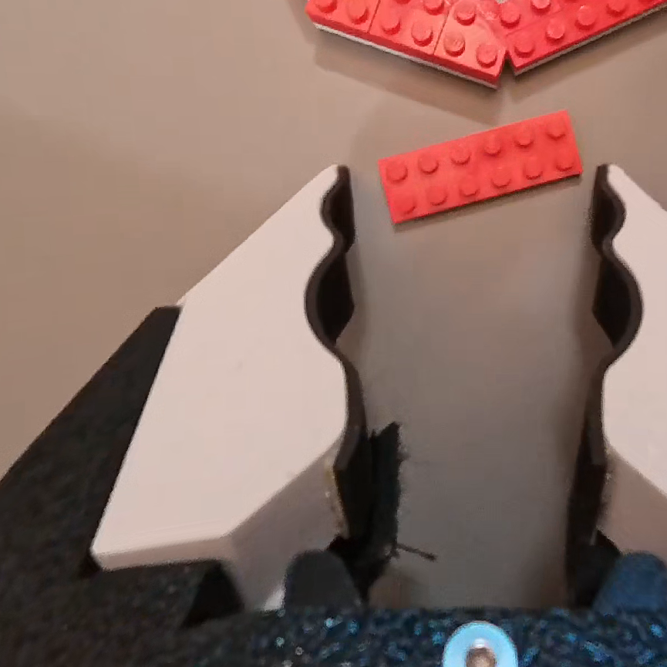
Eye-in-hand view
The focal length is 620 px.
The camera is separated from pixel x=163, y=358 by 3.6 inches.
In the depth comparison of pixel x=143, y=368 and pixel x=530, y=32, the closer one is pixel x=143, y=368.
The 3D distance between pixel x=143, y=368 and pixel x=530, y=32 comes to 4.3 inches.
